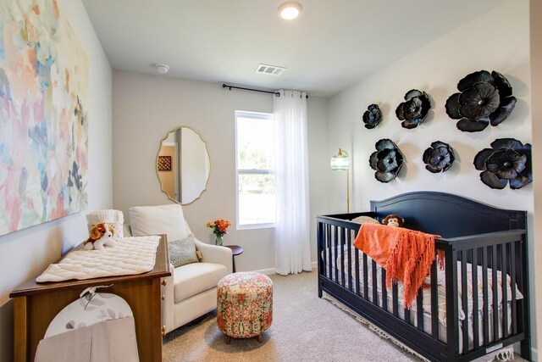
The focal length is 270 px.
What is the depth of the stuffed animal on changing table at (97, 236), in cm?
147.3
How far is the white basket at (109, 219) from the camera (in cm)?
166.1
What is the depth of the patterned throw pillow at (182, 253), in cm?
257.0
